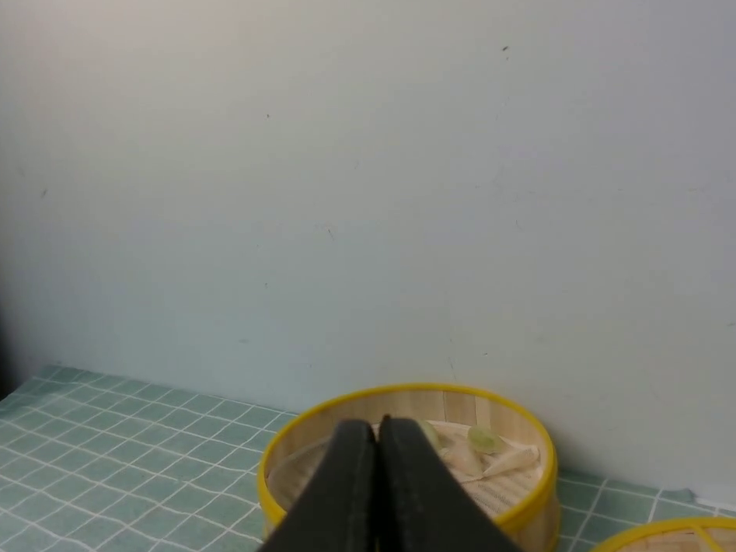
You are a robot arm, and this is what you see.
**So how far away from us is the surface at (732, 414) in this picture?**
About 0.587 m.

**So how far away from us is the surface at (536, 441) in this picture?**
About 0.629 m.

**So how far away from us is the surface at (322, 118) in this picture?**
About 0.707 m.

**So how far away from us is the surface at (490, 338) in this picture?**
About 0.685 m.

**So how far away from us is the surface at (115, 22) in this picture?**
About 0.815 m.

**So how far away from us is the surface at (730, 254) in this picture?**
About 0.551 m.

